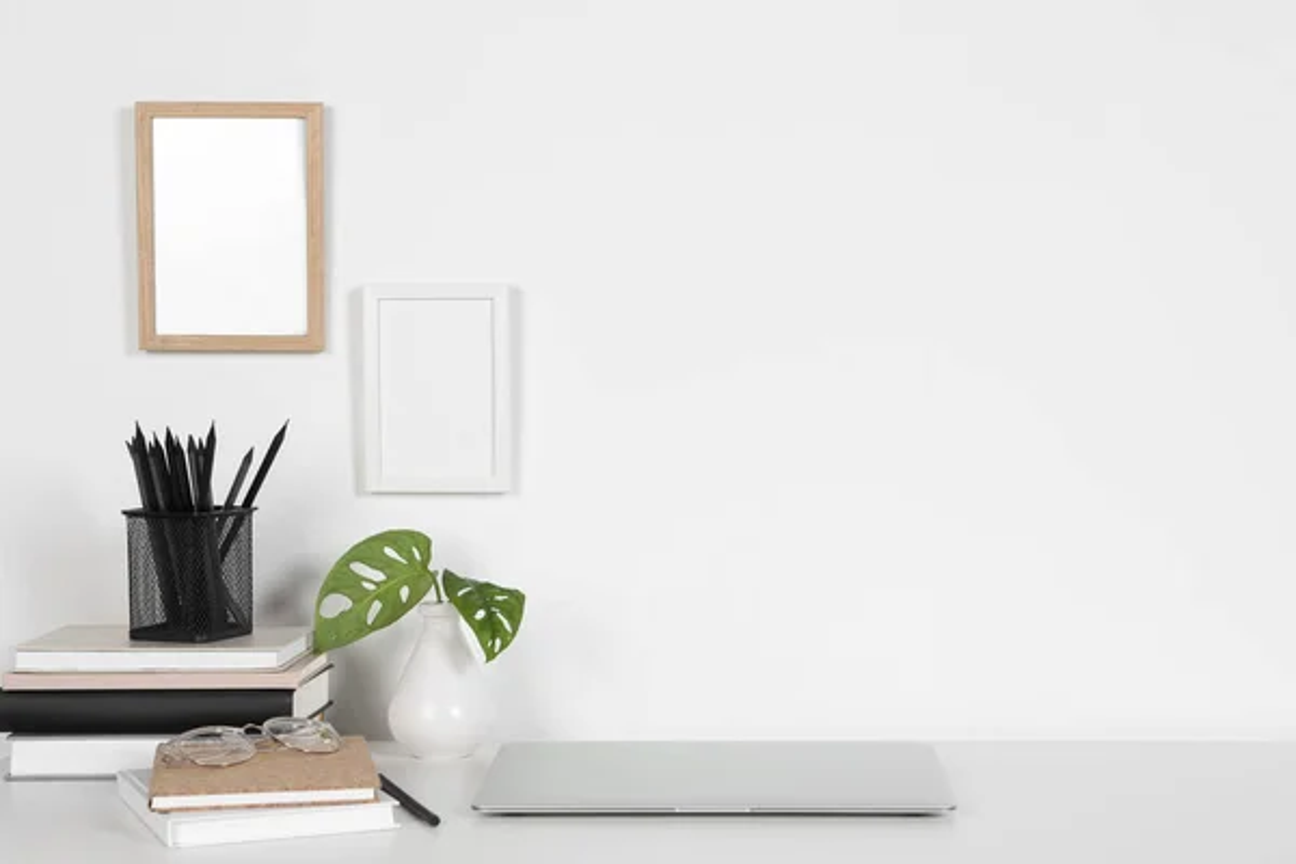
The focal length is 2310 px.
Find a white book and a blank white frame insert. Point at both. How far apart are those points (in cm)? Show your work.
White book: at (158, 653), depth ≈ 163.3 cm
Blank white frame insert: at (437, 389), depth ≈ 177.6 cm
Offset in the image plane ≈ 26.3 cm
Depth offset = 177.6 - 163.3 = 14.3 cm
Distance = √(offset in the image plane² + depth offset²) = √(26.3² + 14.3²) = 29.9 cm
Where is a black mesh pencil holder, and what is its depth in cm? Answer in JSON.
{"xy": [191, 575], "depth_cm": 166.1}
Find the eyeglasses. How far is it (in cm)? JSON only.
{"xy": [249, 741], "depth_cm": 154.5}
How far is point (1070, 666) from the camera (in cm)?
176.9
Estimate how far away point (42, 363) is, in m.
1.786
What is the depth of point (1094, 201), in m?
1.761
